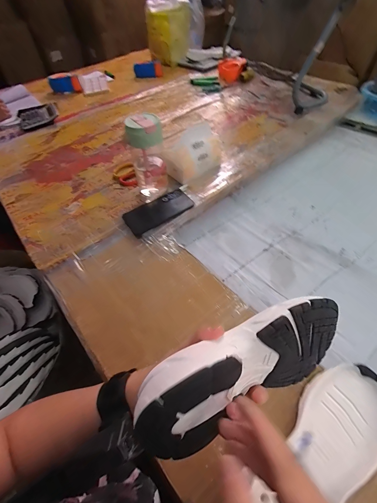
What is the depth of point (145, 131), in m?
0.526
